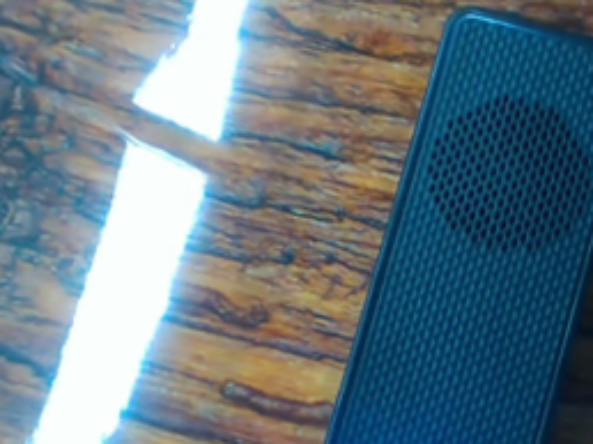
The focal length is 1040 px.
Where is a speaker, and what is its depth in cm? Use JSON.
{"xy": [525, 127], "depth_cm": 28.9}
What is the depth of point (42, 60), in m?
0.39
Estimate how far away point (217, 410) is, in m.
0.36
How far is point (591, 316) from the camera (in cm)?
33.8
